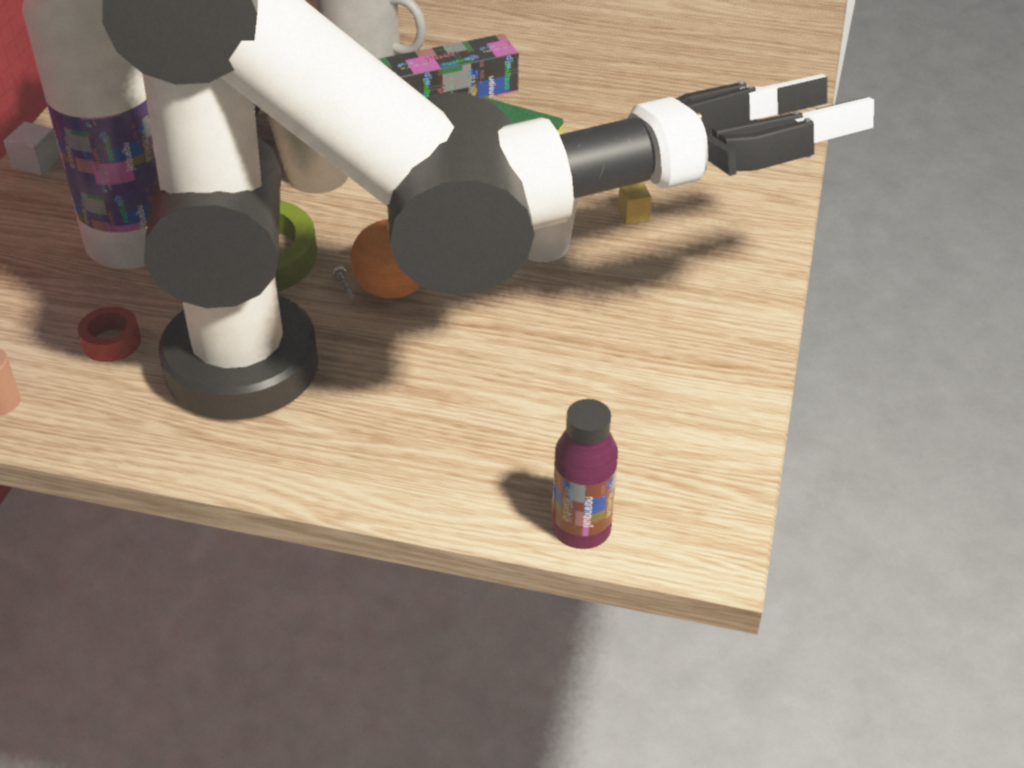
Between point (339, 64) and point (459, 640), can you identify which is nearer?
point (339, 64)

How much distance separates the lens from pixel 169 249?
3.191 ft

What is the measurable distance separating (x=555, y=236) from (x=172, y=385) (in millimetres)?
350

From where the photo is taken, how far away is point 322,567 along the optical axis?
6.339ft

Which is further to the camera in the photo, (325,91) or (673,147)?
(673,147)

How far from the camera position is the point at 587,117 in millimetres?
1391

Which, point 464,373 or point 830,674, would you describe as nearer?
point 464,373

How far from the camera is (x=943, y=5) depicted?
3.065 meters

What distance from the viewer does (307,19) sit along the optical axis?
2.890 ft

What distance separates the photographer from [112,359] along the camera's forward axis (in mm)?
1129

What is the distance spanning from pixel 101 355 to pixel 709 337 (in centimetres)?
49.7

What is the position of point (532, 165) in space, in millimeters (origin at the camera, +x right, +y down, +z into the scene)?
(13, -143, 913)

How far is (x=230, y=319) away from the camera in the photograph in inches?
41.05

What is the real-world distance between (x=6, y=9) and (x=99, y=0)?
852 mm

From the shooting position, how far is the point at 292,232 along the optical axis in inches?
48.70

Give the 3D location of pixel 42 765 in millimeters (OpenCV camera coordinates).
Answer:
(-576, 468, 1709)

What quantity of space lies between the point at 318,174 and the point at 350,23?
205mm
